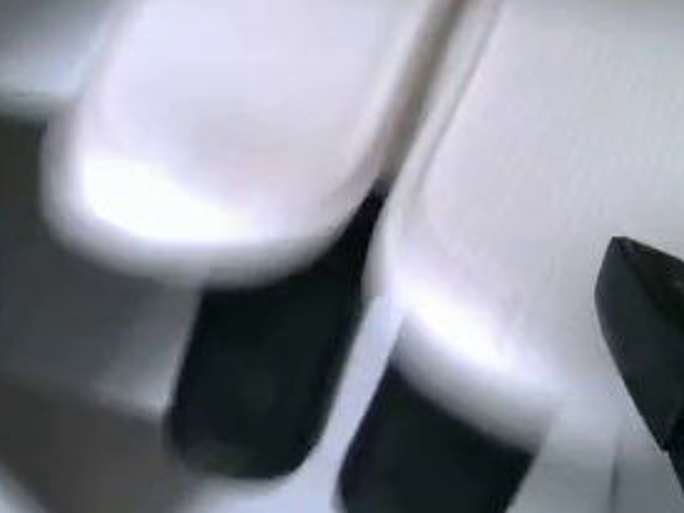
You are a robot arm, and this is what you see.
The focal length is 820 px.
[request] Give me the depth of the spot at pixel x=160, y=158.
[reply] 21.2 centimeters.
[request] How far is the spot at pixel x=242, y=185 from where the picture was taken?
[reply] I'd say 21.0 centimeters.
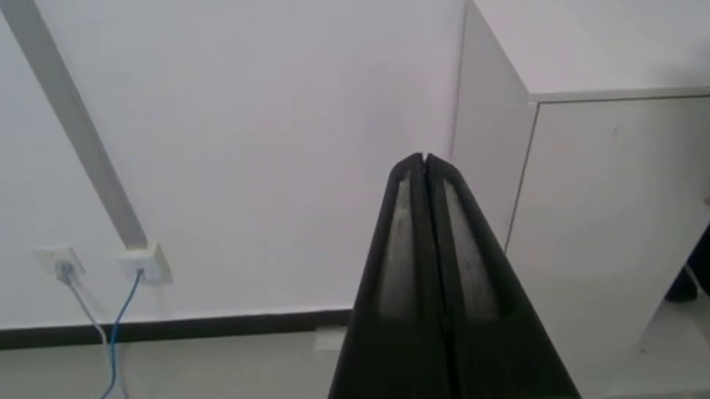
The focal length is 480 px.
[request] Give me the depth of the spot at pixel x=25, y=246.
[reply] 87.5 centimeters.
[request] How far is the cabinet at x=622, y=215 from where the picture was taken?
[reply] I'd say 49.4 centimeters.
